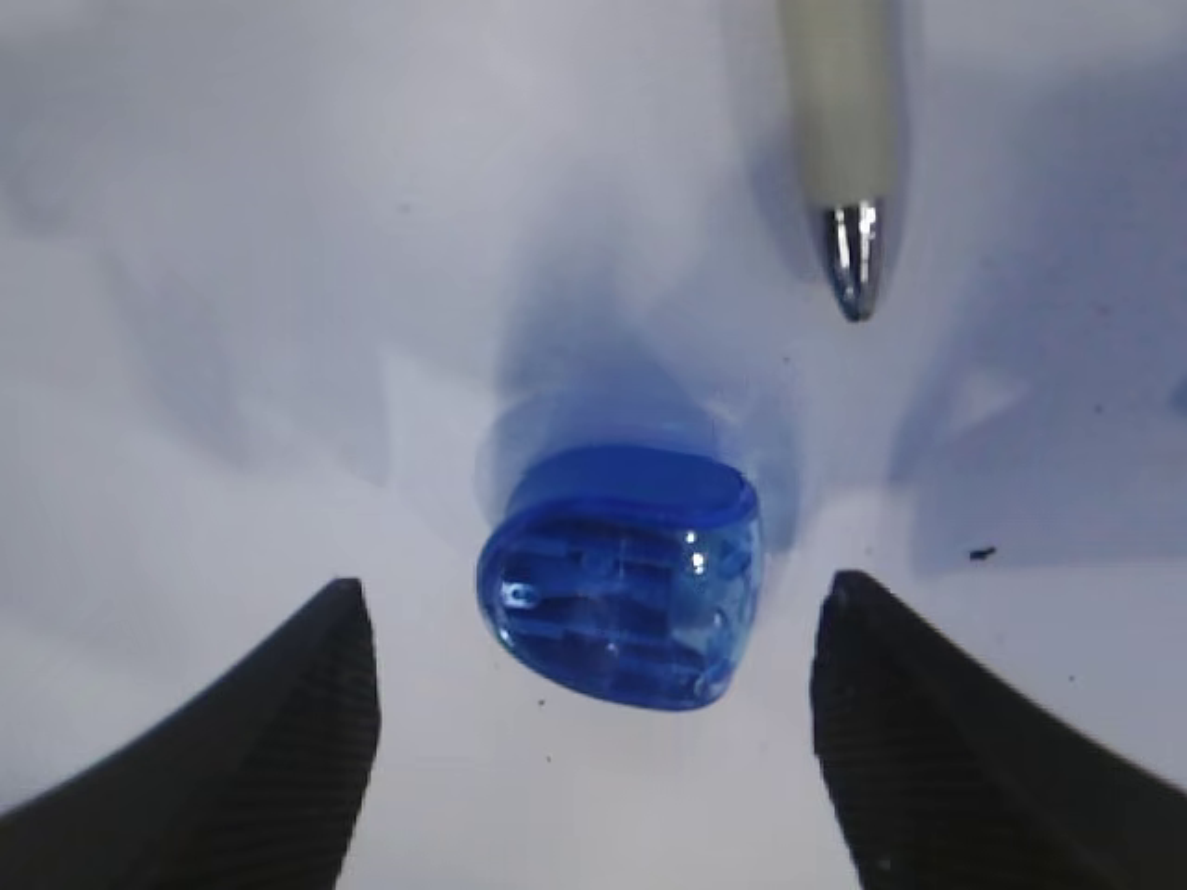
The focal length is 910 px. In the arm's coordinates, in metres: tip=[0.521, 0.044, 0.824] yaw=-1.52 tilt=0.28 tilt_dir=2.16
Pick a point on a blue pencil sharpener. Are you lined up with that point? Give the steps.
Blue pencil sharpener: at (622, 584)
Spot straight below the gripper: (596, 573)
Gap right in the picture: about 0.003 m
Gap up in the picture: about -0.002 m
Picture right, in the arm's axes = (cos(yaw), sin(yaw)) = (cos(-1.52), sin(-1.52)) = (0.051, -0.999)
Picture up, in the arm's axes = (-sin(yaw), cos(yaw)) = (0.999, 0.051)
Move = gap right * picture right + gap up * picture up = 0.003 * (0.051, -0.999) + (-0.002) * (0.999, 0.051) = (-0.002, -0.003) m
Goal = tip + move = (0.521, 0.044) + (-0.002, -0.003) = (0.519, 0.041) m
Distance to move = sqrt((-0.002)^2 + (-0.003)^2) = 0.004 m
Lined up (within 0.02 m)? 0.004 < 0.02, so yes
